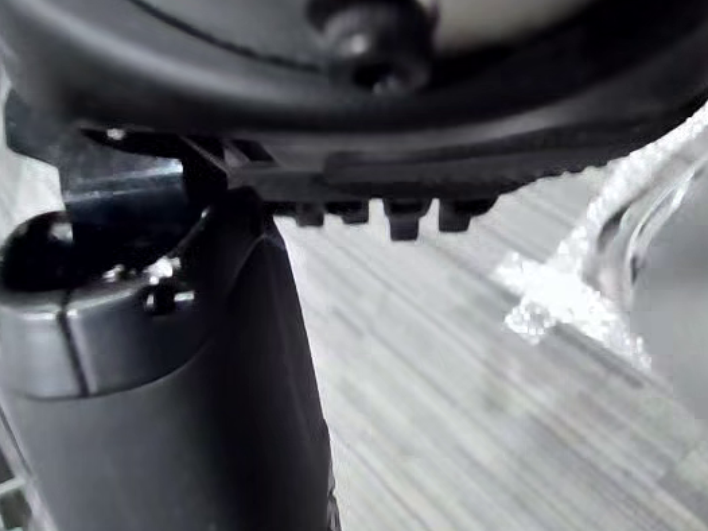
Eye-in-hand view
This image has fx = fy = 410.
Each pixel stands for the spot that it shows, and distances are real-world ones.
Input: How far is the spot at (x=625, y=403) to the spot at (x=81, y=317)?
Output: 78.9 cm
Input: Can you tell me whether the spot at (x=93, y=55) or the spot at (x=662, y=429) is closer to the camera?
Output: the spot at (x=93, y=55)
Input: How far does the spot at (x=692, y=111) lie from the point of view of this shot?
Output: 6.2 cm
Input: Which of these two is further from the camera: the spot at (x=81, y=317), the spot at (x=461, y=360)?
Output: the spot at (x=461, y=360)
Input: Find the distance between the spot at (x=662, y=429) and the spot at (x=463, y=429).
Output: 31.4 cm
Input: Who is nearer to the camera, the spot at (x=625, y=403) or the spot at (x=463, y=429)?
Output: the spot at (x=625, y=403)
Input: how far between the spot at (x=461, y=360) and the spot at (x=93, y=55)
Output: 79.9 cm
